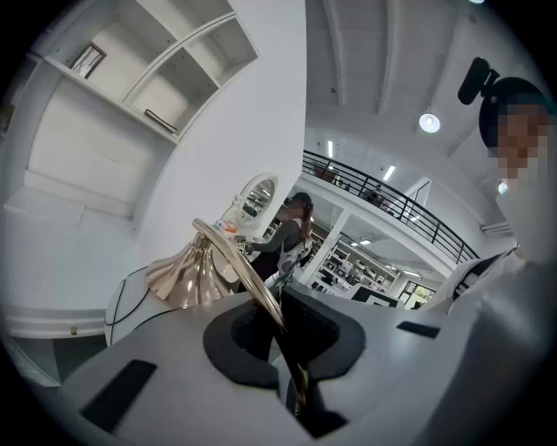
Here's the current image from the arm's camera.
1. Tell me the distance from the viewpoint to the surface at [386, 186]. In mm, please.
3576 mm
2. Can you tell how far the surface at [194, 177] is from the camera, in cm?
68.1 cm
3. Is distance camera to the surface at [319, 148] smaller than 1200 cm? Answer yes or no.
Yes
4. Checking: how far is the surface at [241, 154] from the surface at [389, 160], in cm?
557.7 cm
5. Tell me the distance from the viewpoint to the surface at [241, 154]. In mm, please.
957 mm
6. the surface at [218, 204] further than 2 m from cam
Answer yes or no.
No
